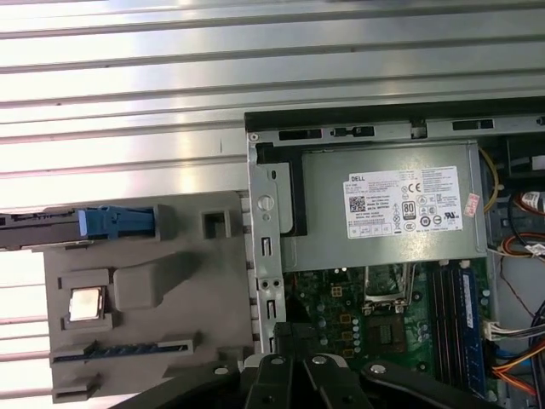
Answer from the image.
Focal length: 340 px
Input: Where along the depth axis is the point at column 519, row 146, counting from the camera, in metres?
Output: Around 0.228 metres.
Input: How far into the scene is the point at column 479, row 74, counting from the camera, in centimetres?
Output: Around 39.2 centimetres.
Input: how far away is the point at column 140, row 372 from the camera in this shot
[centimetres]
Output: Around 36.1 centimetres.
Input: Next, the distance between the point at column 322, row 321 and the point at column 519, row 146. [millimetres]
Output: Around 235 millimetres.
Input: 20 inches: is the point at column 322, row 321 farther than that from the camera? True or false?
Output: False.
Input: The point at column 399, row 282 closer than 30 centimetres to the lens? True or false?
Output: False.
